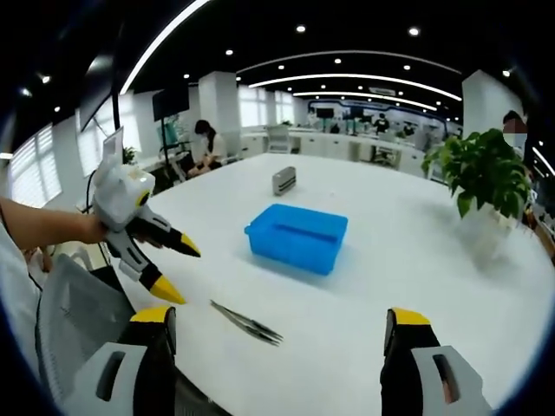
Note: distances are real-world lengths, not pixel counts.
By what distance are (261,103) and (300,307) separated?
6402mm

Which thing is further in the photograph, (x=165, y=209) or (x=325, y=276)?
(x=165, y=209)

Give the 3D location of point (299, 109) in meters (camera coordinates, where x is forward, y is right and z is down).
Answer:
(5.361, 0.676, -3.786)

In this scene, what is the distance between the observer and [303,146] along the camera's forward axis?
8.978 ft

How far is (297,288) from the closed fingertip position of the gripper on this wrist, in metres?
0.156

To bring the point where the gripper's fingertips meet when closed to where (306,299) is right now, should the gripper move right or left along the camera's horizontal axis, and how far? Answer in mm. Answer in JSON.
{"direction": "right", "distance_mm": 36}

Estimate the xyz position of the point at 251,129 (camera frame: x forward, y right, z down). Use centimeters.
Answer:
(511.3, -88.1, -283.5)

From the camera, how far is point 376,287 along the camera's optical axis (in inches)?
10.15

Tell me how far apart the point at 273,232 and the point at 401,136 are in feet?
17.018

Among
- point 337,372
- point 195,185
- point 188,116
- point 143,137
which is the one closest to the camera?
point 337,372

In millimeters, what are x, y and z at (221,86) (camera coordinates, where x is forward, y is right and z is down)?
(3191, -1321, -3082)

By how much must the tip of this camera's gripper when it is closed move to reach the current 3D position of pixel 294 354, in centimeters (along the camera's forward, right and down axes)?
(5.5, 1.4, 10.0)

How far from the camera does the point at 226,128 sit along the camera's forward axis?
3.897m

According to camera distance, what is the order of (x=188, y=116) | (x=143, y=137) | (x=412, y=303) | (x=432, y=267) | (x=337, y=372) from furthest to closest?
(x=188, y=116), (x=143, y=137), (x=432, y=267), (x=412, y=303), (x=337, y=372)

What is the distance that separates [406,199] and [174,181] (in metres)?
2.483

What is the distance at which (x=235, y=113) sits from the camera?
12.822 ft

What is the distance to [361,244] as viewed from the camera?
0.355 meters

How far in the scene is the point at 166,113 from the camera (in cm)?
137.2

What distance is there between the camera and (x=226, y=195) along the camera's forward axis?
0.611 metres

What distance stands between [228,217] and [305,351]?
38.0 cm

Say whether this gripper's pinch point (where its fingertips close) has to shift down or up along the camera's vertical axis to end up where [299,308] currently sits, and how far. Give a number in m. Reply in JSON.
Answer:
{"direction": "down", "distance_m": 0.063}

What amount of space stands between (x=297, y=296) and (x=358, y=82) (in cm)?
603.7

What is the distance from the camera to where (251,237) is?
32.9cm

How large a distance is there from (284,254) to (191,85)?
5.232 metres

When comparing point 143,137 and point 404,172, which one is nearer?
point 404,172

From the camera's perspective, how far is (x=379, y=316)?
210 mm

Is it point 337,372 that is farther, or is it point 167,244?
point 167,244
